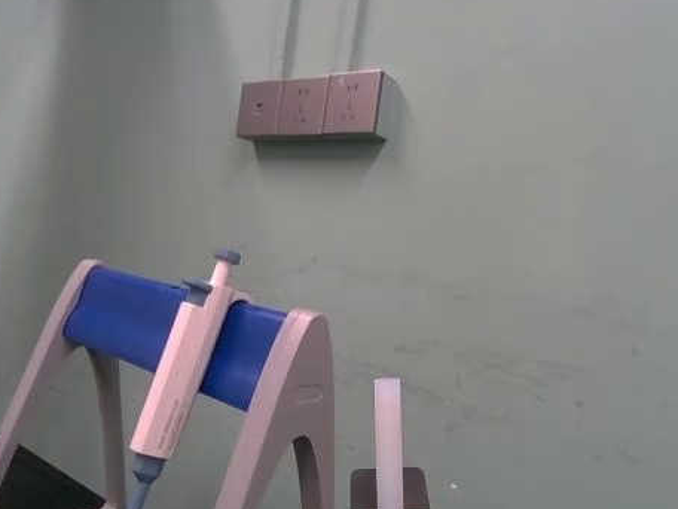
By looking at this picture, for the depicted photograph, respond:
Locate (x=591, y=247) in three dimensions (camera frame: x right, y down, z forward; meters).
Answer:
(0.280, -0.007, 0.644)

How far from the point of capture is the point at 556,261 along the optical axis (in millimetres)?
664

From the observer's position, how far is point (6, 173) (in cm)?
144.9

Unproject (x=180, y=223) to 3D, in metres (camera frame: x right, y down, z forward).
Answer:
(-0.281, -0.054, 1.051)

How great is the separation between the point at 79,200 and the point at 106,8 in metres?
0.41

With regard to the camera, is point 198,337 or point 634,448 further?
point 634,448

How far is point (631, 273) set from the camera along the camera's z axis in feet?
2.02

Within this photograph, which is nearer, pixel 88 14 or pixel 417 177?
pixel 417 177

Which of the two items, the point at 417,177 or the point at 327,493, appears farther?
the point at 417,177

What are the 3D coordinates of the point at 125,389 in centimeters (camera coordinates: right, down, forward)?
(-39.9, 25.2, 109.3)

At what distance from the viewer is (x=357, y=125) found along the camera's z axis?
0.80 metres

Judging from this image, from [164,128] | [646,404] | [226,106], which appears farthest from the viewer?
[164,128]

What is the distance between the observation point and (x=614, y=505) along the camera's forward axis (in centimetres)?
59.7

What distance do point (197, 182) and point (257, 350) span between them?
70.2 centimetres

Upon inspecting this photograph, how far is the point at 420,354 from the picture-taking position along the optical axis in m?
0.75

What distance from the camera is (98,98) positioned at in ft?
4.09

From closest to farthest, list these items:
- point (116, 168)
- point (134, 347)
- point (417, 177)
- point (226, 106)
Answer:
1. point (134, 347)
2. point (417, 177)
3. point (226, 106)
4. point (116, 168)

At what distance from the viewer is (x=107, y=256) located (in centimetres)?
117.0

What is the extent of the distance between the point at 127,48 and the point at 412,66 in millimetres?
682

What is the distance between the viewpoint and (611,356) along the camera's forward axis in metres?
0.62

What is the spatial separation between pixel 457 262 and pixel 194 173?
53.1 cm

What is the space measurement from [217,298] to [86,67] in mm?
1092

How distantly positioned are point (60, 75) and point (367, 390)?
105.4cm
